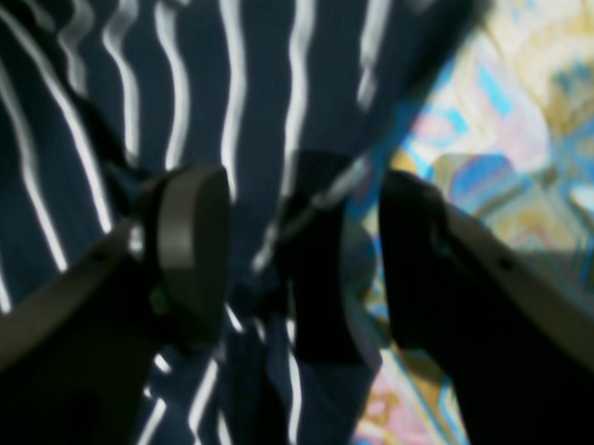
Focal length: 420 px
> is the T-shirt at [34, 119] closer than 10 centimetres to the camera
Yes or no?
No
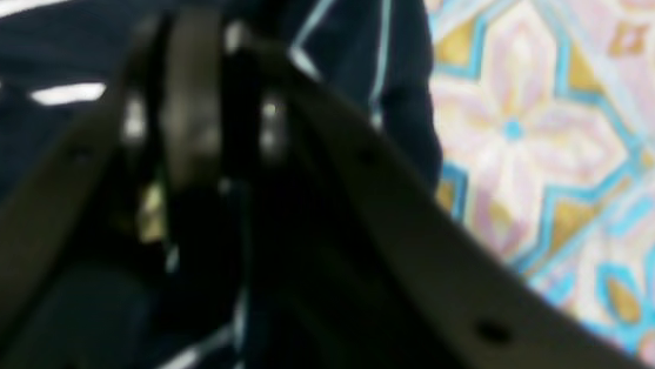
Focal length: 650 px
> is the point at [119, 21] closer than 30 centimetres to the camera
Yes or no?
Yes
